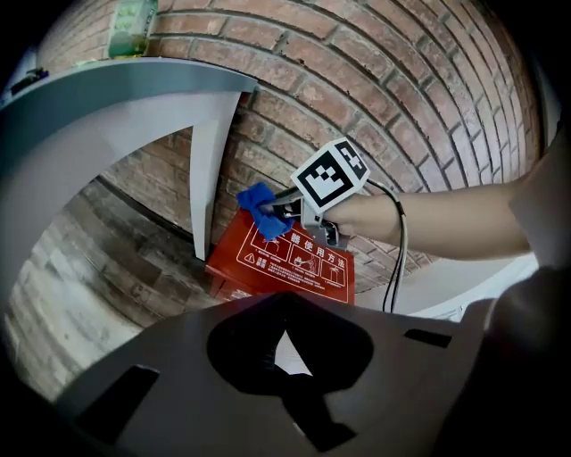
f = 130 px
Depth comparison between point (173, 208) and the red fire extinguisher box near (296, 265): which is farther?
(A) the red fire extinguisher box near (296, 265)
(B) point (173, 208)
B
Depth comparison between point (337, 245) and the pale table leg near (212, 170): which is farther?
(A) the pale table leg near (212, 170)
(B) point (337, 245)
A
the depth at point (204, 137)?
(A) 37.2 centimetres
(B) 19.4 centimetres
B
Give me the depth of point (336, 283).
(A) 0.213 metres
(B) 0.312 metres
B
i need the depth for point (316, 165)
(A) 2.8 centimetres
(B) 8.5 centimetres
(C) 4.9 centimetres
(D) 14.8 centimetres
D
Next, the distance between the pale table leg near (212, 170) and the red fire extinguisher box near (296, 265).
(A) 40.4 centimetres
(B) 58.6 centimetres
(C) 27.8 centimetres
C
